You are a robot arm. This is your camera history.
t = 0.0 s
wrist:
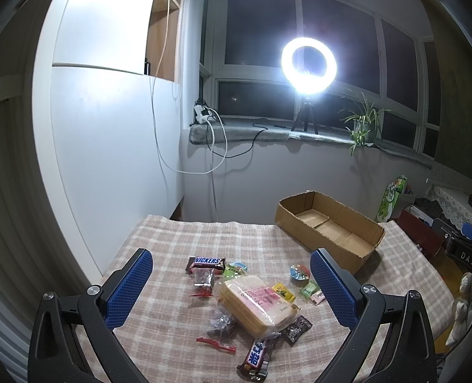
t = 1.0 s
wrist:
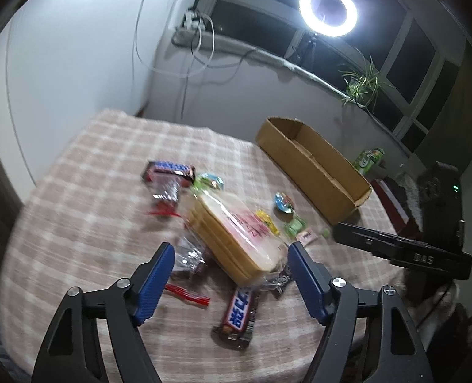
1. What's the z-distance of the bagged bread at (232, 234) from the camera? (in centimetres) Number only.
16.0
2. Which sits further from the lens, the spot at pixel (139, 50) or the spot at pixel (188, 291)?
spot at pixel (139, 50)
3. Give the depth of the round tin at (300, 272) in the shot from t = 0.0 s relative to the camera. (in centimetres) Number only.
30.4
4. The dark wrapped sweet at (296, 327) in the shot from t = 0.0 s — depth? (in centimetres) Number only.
21.1
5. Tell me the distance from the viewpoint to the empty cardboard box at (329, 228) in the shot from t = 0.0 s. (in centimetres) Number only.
44.9
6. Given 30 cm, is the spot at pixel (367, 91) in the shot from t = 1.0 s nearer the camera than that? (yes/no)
no
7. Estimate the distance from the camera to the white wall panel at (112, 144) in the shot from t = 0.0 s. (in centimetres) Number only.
31.5
